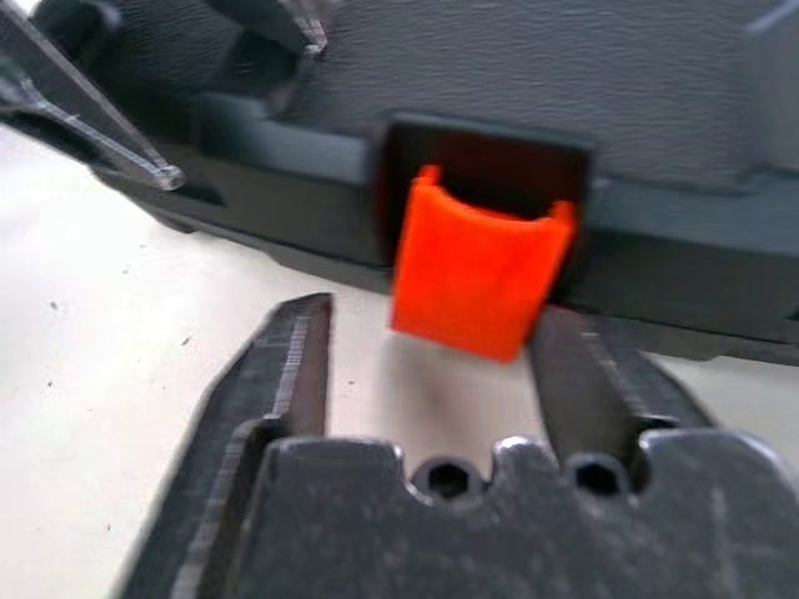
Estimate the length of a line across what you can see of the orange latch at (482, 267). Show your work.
Physical size ≈ 2.9 cm
Edge pixels: (400, 245), (550, 285)
Apparent size = √((550 − 400)² + (285 − 245)²) = 155 px
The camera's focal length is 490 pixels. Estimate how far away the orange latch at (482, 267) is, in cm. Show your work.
Distance from the camera = focal length × physical size ÷ apparent size = 490 × 2.9 ÷ 155 = 9.2 cm
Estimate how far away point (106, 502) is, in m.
0.115
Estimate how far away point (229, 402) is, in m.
0.066
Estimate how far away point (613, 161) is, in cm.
8.1
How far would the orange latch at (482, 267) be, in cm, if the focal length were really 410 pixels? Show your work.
Distance from the camera = focal length × physical size ÷ apparent size = 410 × 2.9 ÷ 155 = 7.7 cm
